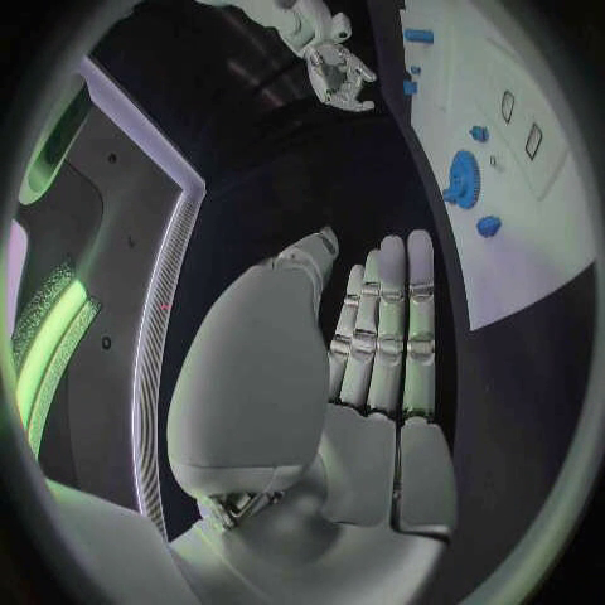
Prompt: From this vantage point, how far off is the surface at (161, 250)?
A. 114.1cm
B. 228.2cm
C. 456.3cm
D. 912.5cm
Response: A

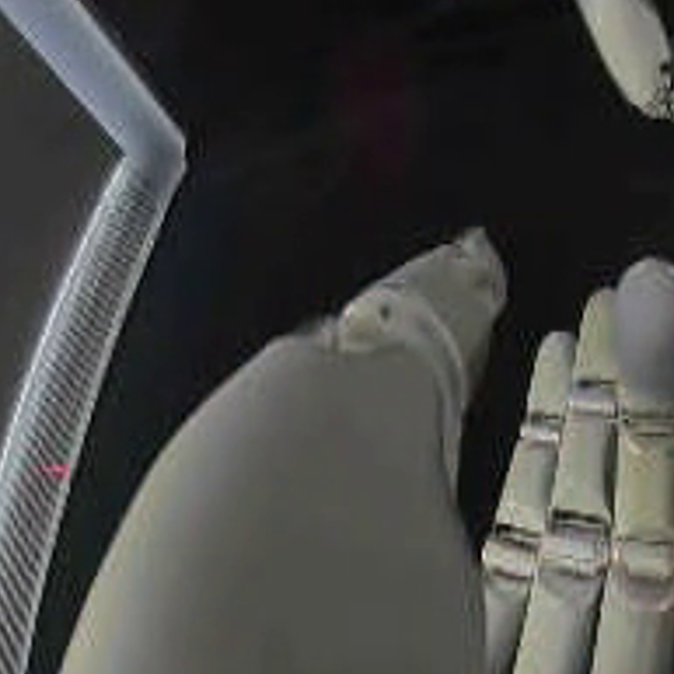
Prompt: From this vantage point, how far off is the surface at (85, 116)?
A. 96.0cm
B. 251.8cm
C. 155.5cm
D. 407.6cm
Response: C

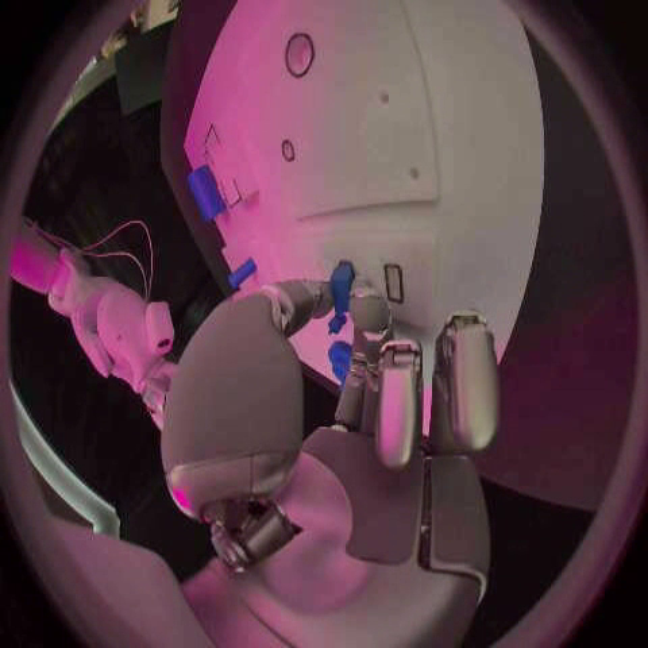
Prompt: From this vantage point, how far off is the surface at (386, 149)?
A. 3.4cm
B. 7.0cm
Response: B

